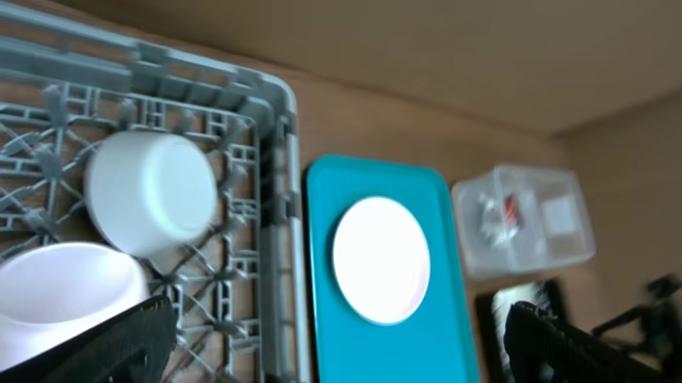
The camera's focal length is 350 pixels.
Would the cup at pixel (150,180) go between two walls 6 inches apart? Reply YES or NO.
YES
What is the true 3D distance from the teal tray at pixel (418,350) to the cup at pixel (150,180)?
45.9 centimeters
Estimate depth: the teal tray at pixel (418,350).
54.1 centimeters
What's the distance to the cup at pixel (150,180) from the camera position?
27.7 centimeters
